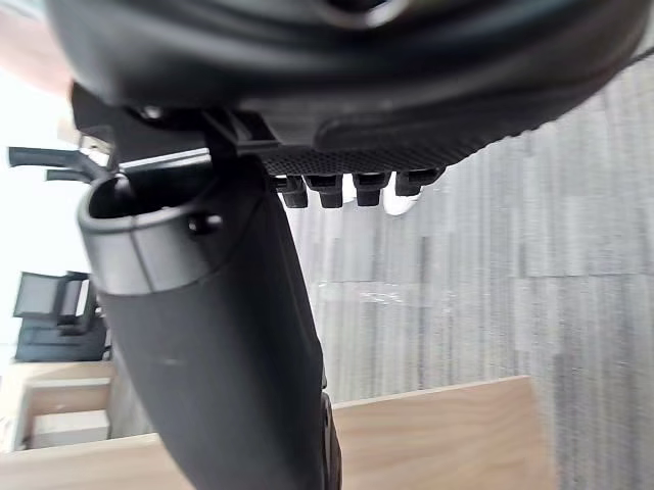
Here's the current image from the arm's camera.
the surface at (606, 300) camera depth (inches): 19.9
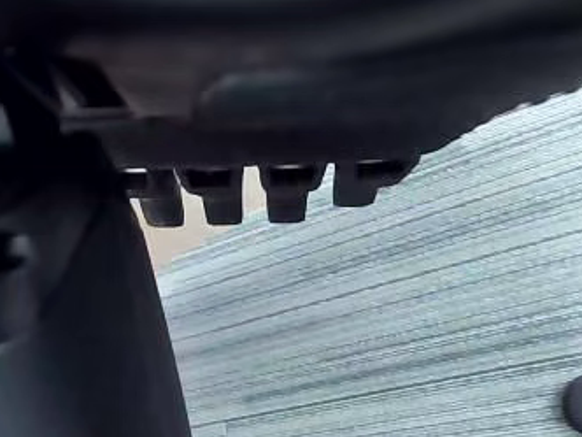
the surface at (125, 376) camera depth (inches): 2.4
